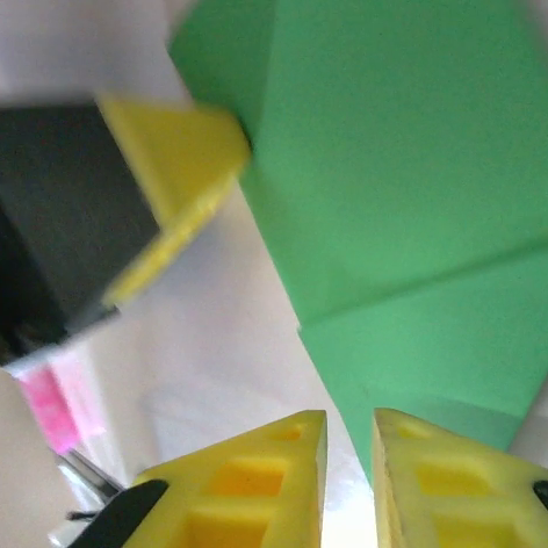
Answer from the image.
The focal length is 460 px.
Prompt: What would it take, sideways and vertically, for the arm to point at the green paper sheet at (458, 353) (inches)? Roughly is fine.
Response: 1in right; 0in up.

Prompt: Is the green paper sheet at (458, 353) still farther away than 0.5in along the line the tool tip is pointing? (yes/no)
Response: Yes.

